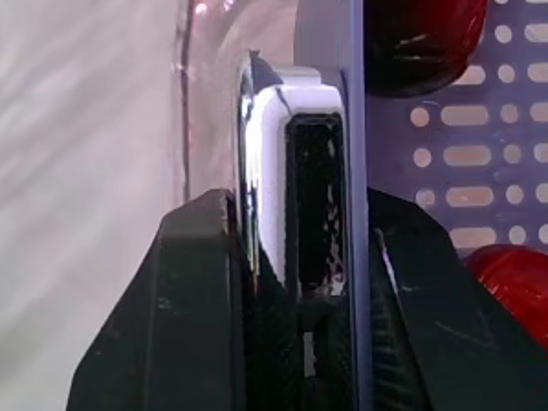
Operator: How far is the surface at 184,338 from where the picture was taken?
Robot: Roughly 0.06 m
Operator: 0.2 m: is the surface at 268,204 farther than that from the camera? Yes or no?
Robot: No
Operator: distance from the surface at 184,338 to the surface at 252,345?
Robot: Roughly 0.01 m
